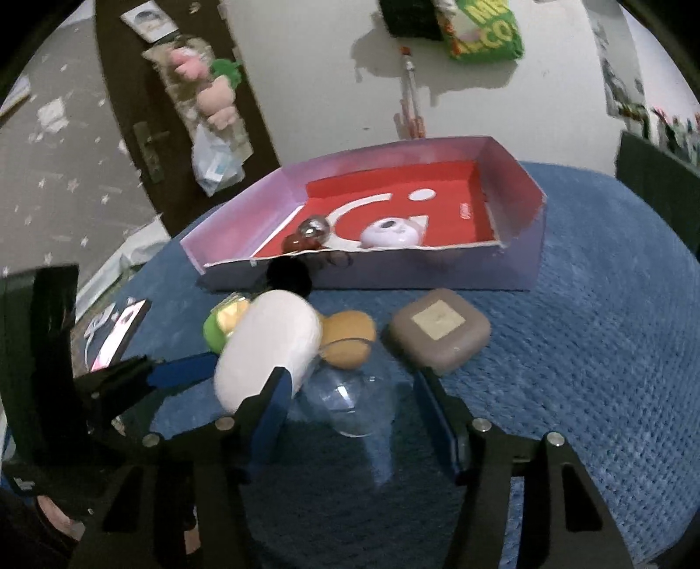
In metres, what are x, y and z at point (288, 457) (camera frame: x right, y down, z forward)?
(-0.032, 0.080, 0.120)

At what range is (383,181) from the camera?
341mm

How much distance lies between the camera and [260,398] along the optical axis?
8.7cm

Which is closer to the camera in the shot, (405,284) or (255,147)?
(405,284)

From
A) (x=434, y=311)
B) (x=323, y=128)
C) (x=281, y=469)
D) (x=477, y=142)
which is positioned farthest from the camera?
(x=323, y=128)

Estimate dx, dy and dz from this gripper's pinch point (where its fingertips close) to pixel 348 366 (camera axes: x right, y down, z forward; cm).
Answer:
(-0.3, -0.2, 1.6)

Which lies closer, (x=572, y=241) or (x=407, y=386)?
(x=407, y=386)

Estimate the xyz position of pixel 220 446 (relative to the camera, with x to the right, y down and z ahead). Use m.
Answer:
(-0.037, 0.040, 0.062)

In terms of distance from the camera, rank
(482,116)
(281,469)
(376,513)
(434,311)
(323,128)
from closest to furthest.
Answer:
(376,513), (281,469), (434,311), (482,116), (323,128)

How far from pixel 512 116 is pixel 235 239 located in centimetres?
121.3

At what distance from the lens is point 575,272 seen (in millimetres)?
152

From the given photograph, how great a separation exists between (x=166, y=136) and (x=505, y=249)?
1107 millimetres

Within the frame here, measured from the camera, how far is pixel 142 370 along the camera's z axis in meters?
0.135

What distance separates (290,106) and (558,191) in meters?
1.316

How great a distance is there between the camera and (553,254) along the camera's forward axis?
17.2 centimetres

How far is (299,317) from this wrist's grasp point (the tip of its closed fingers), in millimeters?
41

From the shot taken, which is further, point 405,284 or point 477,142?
point 477,142

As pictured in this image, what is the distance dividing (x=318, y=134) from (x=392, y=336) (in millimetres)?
1348

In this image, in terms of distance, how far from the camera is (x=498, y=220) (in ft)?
0.716

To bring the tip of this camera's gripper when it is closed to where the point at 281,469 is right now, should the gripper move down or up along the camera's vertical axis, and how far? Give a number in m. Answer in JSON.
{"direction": "down", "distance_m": 0.048}

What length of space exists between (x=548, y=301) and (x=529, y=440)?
11.9 centimetres

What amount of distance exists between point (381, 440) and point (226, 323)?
11.7cm

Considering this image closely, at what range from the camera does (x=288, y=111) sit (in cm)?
109.1

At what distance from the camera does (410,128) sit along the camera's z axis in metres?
0.970

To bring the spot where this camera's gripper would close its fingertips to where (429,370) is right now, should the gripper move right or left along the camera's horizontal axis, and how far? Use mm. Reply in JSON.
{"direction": "right", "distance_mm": 32}

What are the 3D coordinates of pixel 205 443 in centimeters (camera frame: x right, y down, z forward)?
(-4.2, 4.0, 6.2)

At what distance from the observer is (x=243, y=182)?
110.2 centimetres
